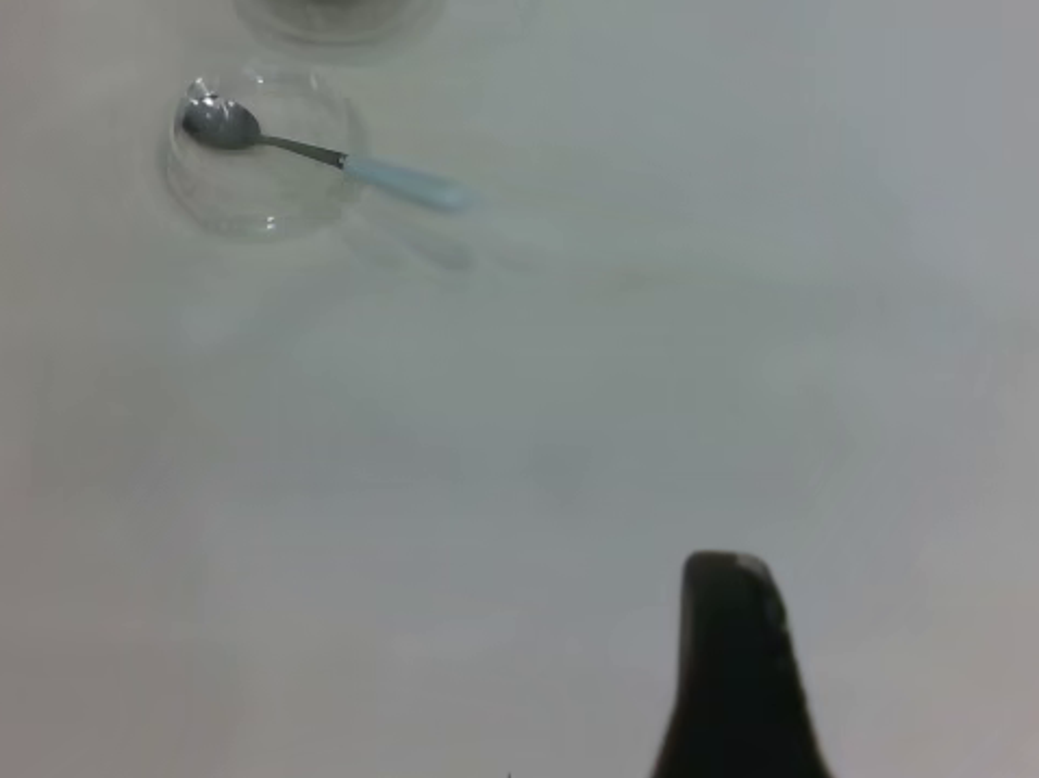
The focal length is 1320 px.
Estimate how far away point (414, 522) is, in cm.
48.4
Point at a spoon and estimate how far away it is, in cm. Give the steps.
Position in the image: (222, 124)
Edge pixels: (188, 107), (451, 212)
Apparent size = √((451 - 188)² + (212 - 107)²) = 283 px
Real size ≈ 12.5 cm
Depth = focal length · real size / apparent size = 1320 · 12.5 / 283 = 58.3 cm
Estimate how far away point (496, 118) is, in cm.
58.6
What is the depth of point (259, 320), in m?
0.53
